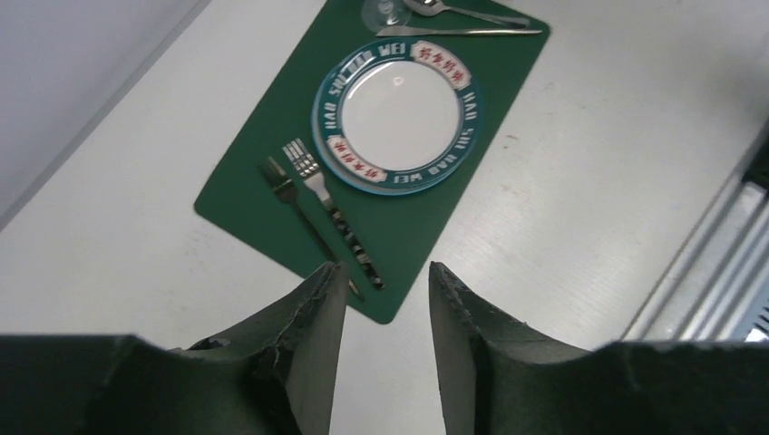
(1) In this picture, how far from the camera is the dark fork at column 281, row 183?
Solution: 50 centimetres
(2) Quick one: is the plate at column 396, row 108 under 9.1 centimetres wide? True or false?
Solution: False
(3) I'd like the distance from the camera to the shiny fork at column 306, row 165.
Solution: 50 centimetres
